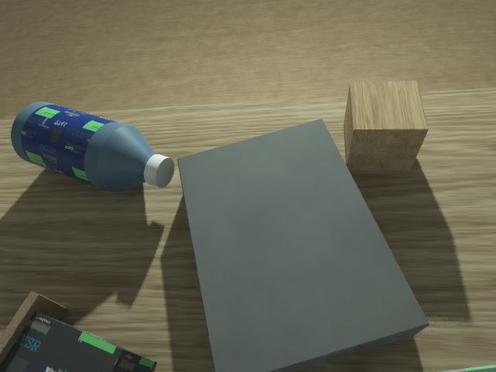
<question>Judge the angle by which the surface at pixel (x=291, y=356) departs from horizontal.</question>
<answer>0°</answer>
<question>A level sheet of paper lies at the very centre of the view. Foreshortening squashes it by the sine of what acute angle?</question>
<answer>56°</answer>
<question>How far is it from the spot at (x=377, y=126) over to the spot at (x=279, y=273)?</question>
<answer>150 mm</answer>
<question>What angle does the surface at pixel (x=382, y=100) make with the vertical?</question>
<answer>90°</answer>
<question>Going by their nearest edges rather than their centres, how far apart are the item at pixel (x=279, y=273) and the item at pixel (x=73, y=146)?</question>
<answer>5 mm</answer>
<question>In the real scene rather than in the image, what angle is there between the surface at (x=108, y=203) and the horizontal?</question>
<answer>0°</answer>
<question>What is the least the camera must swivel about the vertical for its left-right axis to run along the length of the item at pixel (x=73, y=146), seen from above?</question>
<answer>24°</answer>
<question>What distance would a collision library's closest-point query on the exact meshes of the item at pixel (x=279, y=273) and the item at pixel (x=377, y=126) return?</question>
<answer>12 mm</answer>
